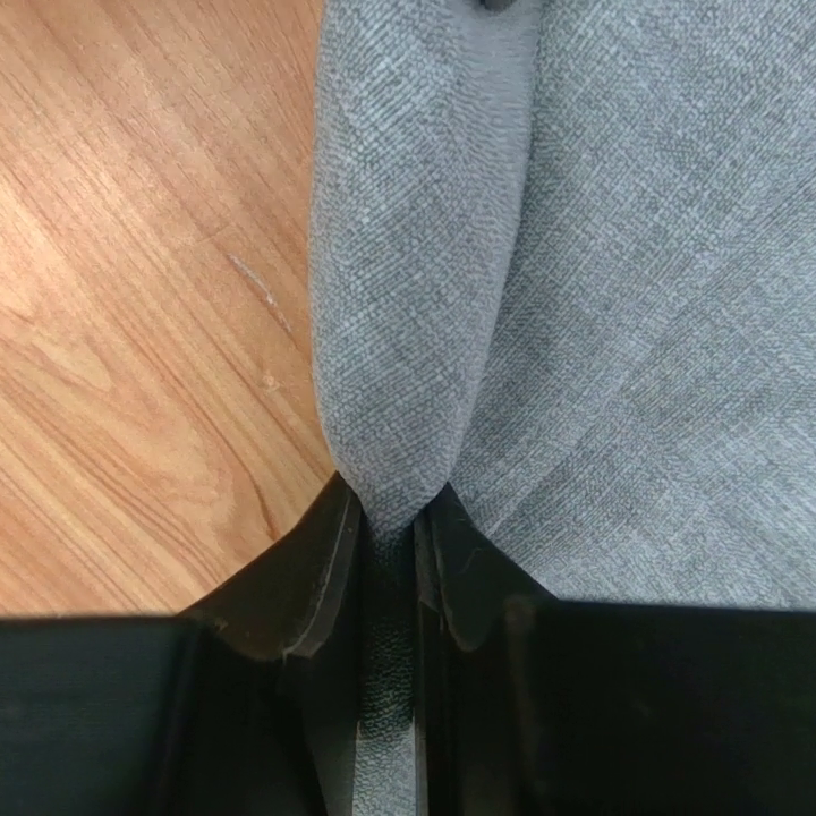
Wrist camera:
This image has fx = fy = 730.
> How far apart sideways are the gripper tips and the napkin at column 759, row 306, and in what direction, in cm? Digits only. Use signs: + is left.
-7.7
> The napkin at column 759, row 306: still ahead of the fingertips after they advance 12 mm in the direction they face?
yep
